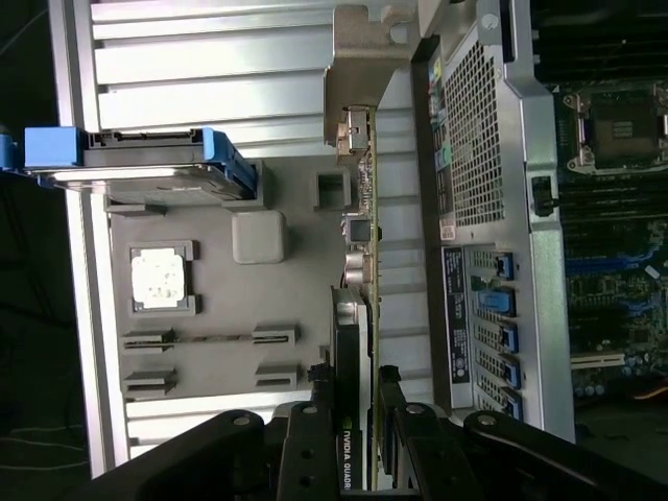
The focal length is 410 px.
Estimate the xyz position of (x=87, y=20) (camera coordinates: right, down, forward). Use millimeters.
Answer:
(-220, -211, 364)

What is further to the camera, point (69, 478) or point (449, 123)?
point (69, 478)

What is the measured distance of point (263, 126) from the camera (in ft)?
1.207

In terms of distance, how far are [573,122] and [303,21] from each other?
0.254 metres

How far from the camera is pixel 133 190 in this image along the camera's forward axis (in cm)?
25.8

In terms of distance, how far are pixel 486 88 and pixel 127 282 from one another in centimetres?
31.9

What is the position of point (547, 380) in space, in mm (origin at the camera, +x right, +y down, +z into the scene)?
(108, 63, 205)

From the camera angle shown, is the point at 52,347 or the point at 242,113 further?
the point at 52,347

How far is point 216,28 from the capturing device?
36.5 cm

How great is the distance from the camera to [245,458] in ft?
0.318

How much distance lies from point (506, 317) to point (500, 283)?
0.067 ft

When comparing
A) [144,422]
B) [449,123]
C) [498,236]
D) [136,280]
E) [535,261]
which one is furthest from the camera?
[144,422]

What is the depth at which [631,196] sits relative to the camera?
0.354 meters

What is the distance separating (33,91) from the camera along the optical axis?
3.941 feet

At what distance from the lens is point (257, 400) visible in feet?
1.217

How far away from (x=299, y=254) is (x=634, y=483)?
12.03 inches

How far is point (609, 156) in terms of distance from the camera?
35.3 cm

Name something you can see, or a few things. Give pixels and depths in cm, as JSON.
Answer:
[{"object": "gpu", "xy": [362, 262], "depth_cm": 15.5}, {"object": "hard drive", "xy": [147, 168], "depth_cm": 21.5}, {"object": "square processor chip", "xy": [160, 280], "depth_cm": 34.7}, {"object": "silver end bracket", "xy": [360, 63], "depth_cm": 12.5}]
